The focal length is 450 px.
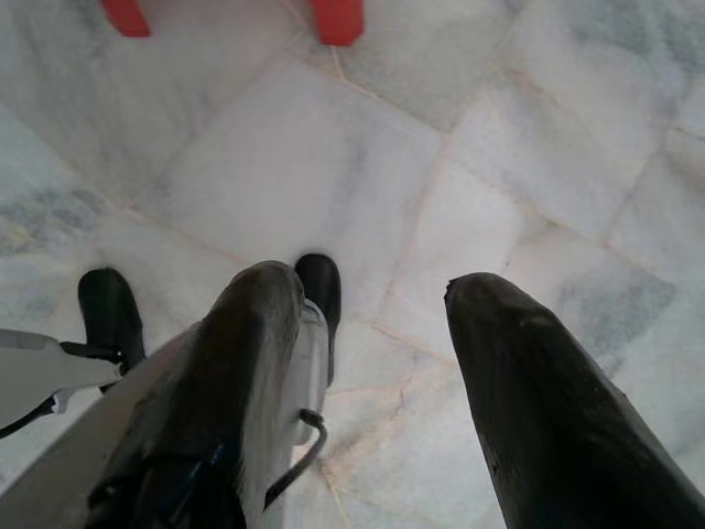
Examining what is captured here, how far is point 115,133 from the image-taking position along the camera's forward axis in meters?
0.624

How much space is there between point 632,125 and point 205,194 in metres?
0.631

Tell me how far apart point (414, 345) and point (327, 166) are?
0.289 m

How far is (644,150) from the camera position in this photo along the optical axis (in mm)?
655

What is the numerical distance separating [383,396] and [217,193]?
382 mm

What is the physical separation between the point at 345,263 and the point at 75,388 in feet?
1.175

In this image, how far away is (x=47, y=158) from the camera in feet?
2.045

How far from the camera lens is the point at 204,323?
2.91 inches

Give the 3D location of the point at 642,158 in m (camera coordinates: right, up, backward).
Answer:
(0.437, 0.149, -0.655)

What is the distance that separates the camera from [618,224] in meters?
0.660

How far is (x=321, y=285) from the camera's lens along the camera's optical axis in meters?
0.621

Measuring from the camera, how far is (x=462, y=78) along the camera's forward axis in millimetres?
632

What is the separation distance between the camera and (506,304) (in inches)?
3.08

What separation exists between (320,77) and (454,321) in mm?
596

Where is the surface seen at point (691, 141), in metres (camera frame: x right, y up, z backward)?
(0.510, 0.174, -0.657)

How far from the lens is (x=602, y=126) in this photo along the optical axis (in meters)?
0.648

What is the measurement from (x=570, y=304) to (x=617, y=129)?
26.7cm

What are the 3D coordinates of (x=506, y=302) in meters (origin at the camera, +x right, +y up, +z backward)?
(0.028, -0.008, -0.079)
